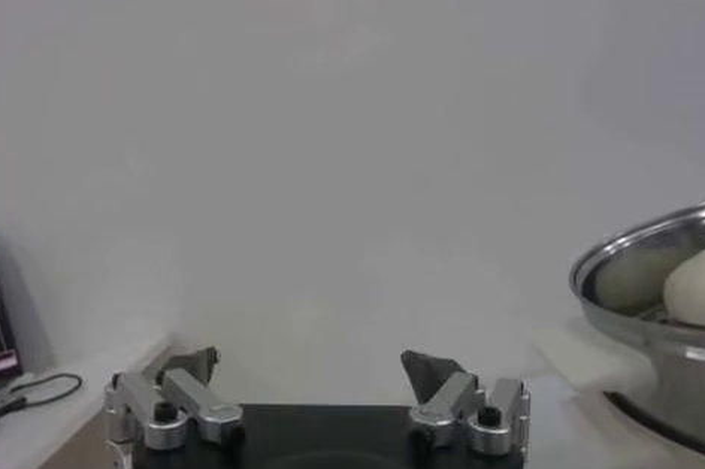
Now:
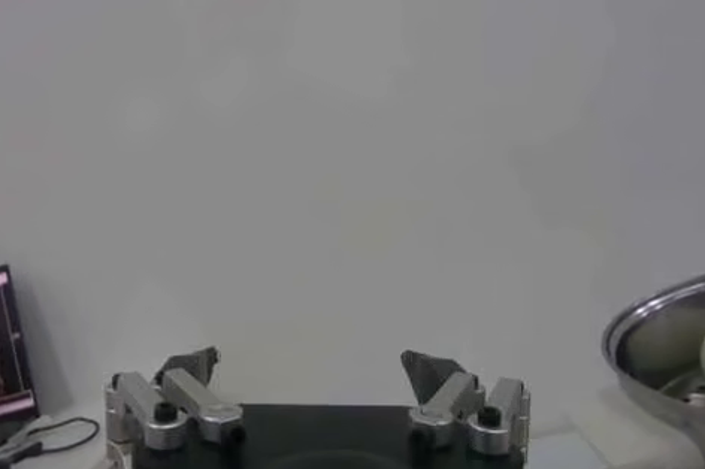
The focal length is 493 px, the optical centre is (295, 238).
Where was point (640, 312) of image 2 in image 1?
[608, 249]
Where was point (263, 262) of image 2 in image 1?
[243, 217]
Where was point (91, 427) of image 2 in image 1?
[74, 382]
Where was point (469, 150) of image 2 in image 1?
[447, 99]
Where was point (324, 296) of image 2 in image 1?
[304, 250]
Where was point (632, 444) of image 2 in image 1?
[593, 366]
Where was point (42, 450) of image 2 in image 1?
[26, 404]
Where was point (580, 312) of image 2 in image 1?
[554, 260]
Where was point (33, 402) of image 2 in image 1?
[16, 361]
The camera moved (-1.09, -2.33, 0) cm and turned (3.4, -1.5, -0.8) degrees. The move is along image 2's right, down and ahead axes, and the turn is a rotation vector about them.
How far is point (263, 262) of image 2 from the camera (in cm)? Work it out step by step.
Match in image 1: (243, 217)
Lens distortion: small
Without the rotation = (243, 217) rotated by (-3.4, 1.5, 0.8) degrees = (256, 246)
Parallax in y = 246 - 262 = -16 px
Pixels from centre = 246 - 238 = 8 px
Depth = (focal length × move down - pixels from centre × move ahead) / parallax = (493 × (-2.33) - 8 × 0) / (-16) = (-1148.69 - 0) / (-16) = -1148.69 / (-16) = 71.8 cm
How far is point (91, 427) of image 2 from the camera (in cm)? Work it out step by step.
Match in image 1: (74, 382)
Lens distortion: small
Without the rotation = (74, 382) rotated by (-3.4, 1.5, 0.8) degrees = (83, 409)
Parallax in y = 409 - 427 = -18 px
Pixels from centre = 409 - 238 = 171 px
Depth = (focal length × move down - pixels from centre × move ahead) / parallax = (493 × (-2.33) - 171 × 0) / (-18) = (-1148.69 - 0) / (-18) = -1148.69 / (-18) = 63.8 cm
